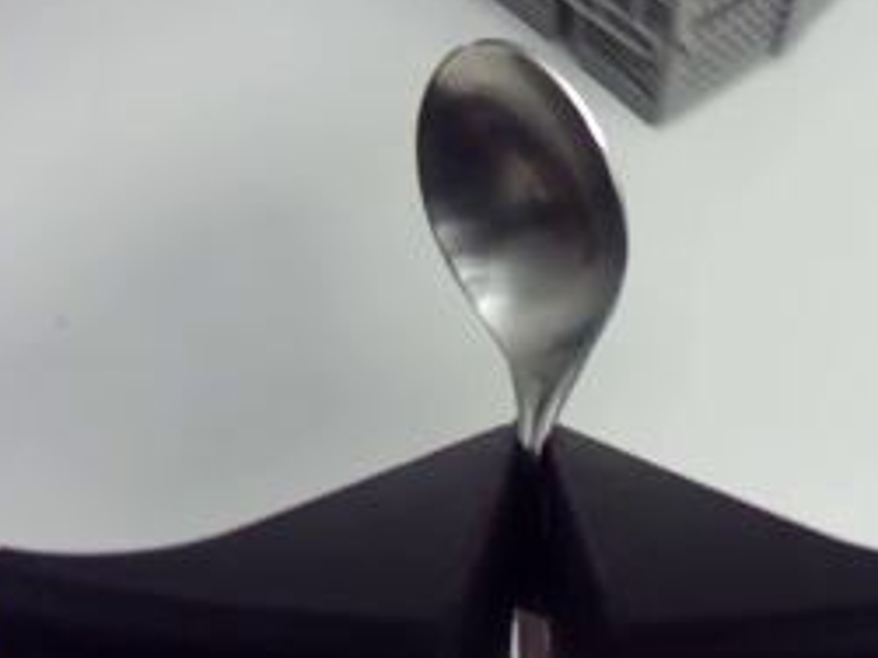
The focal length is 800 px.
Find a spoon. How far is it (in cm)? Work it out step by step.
Pixel: (540, 285)
Opposite edges: (453, 267), (622, 211)
Apparent size = √((622 − 453)² + (267 − 211)²) = 178 px
Actual size ≈ 2.4 cm
Depth = focal length × actual size / apparent size = 800 × 2.4 / 178 = 10.8 cm
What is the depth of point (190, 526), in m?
0.236
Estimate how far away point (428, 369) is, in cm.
26.3
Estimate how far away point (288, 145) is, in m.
0.309
